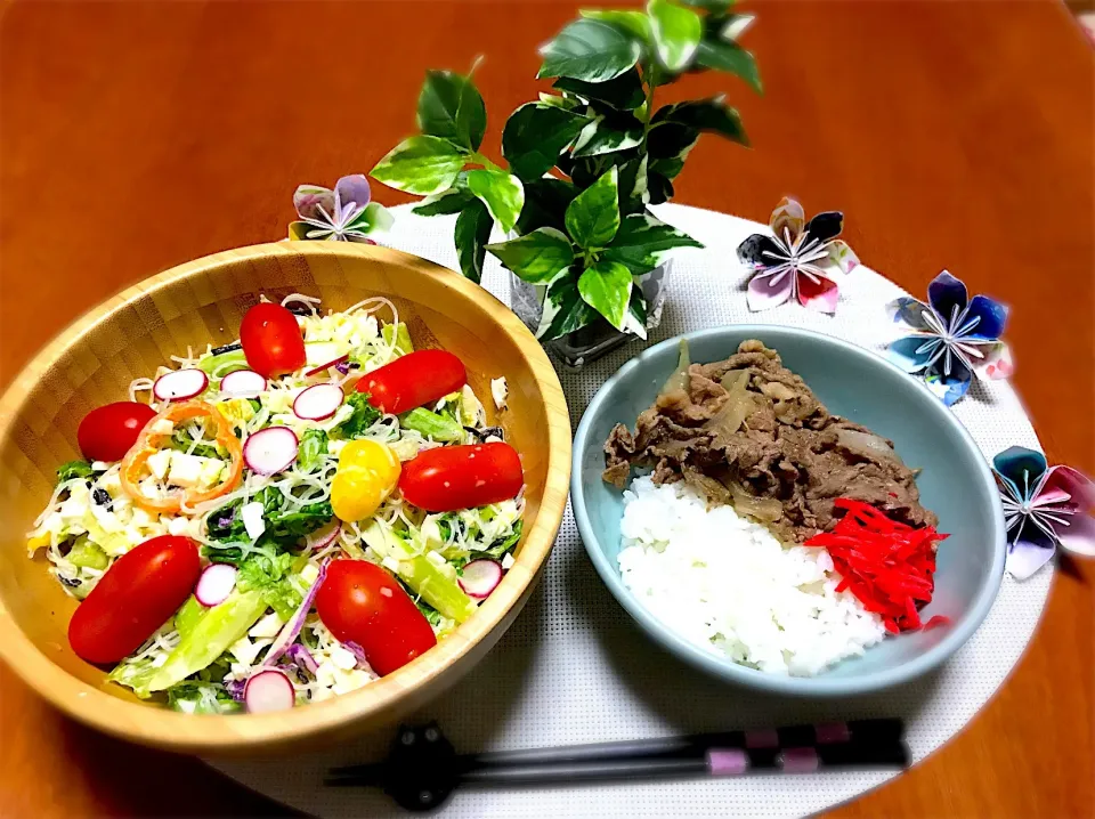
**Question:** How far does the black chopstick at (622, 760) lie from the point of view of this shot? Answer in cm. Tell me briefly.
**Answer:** 35.1 centimetres or so.

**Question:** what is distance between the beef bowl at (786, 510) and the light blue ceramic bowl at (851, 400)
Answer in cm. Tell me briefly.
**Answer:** Around 6.5 centimetres, point to point.

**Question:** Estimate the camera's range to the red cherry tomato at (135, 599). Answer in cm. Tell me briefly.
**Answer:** About 33.3 centimetres from the camera.

